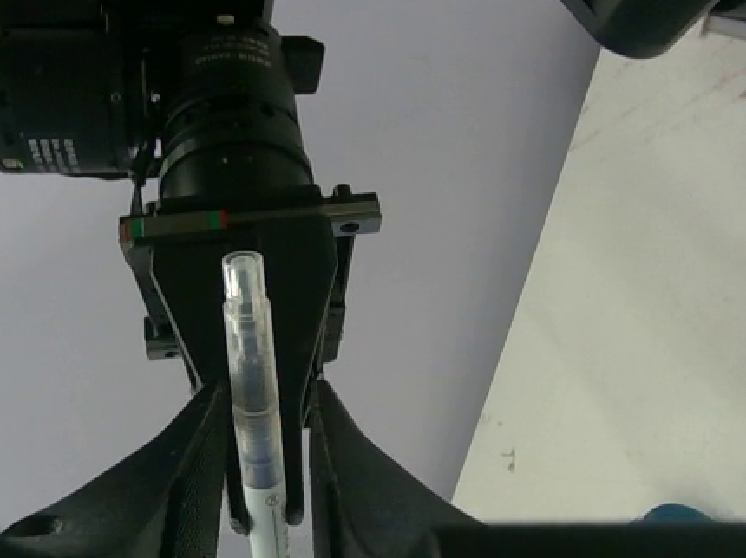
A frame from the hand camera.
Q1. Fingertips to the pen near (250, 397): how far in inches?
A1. 0.5 in

